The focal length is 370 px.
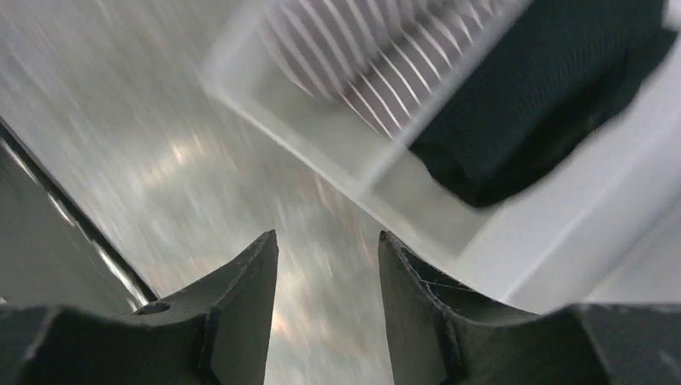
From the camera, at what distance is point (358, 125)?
19.5 cm

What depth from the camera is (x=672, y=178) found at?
0.202 meters

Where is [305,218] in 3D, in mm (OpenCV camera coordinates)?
(-19, 14, 202)

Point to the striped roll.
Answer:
(383, 43)

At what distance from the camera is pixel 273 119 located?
0.194 m

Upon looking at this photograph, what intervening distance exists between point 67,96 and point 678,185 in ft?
1.083

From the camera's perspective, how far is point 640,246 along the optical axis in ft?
0.681

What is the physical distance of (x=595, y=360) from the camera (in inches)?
1.26

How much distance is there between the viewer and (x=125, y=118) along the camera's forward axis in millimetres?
192

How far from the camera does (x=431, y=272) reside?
10.0 cm

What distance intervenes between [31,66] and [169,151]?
0.082 meters

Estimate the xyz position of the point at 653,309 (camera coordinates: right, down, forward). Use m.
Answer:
(0.029, 0.011, 0.035)

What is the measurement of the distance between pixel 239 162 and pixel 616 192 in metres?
0.205

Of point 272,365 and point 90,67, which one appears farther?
point 272,365

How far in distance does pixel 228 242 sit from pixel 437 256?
0.116 metres

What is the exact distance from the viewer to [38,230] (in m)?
0.198

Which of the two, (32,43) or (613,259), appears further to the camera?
(613,259)
